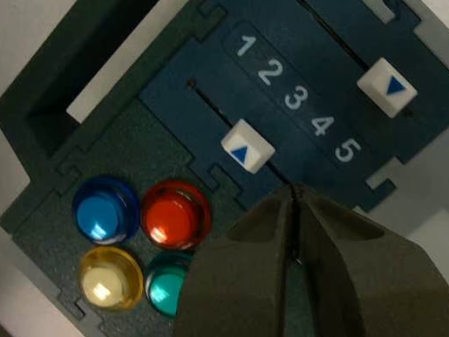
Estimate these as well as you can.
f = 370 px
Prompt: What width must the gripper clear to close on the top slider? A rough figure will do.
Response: 2 cm.

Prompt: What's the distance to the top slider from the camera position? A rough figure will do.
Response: 13 cm.

